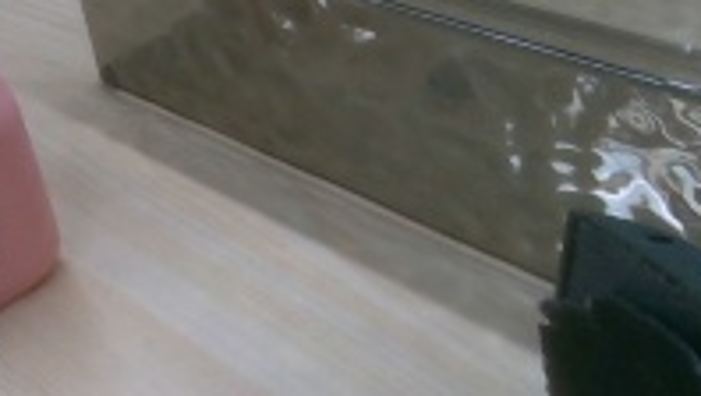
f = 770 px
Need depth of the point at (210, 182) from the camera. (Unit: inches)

10.8in

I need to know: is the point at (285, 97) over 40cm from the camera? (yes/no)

no

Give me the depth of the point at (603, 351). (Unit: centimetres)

9.4cm

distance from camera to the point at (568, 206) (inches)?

8.6in

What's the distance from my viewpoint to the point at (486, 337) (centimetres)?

22.7cm

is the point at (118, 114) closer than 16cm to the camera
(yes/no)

no

